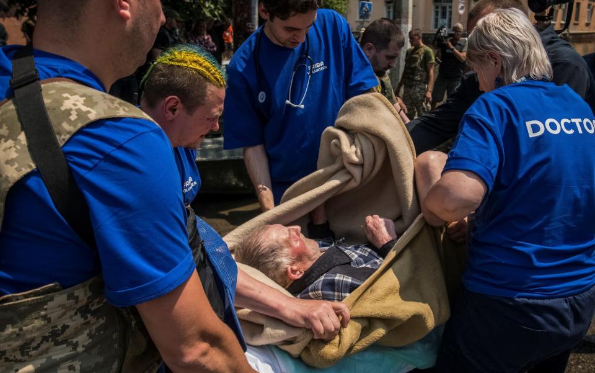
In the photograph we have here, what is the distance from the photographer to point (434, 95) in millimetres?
10055

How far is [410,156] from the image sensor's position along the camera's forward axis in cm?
254

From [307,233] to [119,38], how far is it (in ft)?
5.88

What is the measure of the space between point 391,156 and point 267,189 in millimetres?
756

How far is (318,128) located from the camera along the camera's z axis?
2.87 m

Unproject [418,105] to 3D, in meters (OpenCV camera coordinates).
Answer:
(2.23, -1.50, 9.74)

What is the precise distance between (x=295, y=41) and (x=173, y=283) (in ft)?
6.20

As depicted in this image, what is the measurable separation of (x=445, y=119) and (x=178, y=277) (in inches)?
90.1

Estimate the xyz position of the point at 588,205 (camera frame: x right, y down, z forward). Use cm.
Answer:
(106, 7, 192)

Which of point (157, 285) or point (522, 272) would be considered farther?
point (522, 272)

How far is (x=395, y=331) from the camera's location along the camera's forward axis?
83.4 inches

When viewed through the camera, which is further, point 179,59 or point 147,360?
point 179,59

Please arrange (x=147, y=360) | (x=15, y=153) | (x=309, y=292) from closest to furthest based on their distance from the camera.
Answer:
(x=15, y=153) < (x=147, y=360) < (x=309, y=292)

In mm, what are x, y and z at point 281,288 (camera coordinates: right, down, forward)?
(-69, 428, 2211)

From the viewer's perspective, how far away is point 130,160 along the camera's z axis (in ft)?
3.36

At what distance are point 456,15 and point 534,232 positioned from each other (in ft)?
127

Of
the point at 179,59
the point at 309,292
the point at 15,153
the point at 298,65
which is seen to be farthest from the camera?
the point at 298,65

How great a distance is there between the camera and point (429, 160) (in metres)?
2.51

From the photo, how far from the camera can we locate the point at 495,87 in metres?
2.12

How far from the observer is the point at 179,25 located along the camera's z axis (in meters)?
11.5

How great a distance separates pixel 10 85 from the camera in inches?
41.2

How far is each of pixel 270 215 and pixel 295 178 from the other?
44 cm
